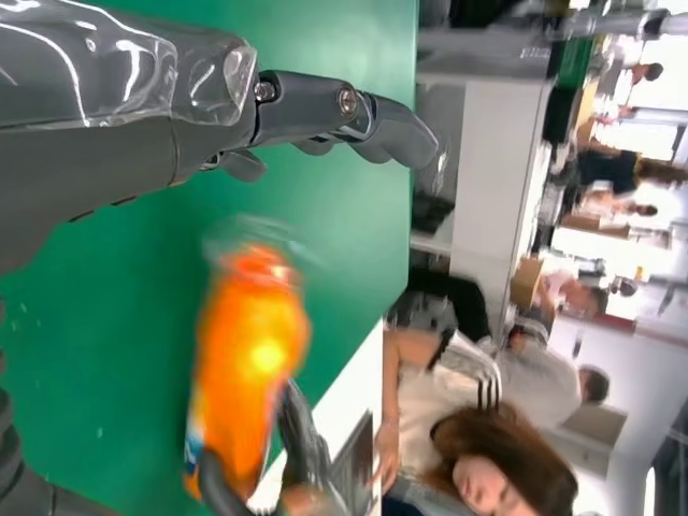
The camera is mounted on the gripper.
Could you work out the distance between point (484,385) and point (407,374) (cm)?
Roughly 16.6 cm.
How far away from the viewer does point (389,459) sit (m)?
Estimated at 0.970 m.
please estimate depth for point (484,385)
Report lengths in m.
I'd estimate 1.018 m.
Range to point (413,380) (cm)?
107.2 cm or so.
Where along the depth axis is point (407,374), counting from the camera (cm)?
Roughly 107.6 cm.
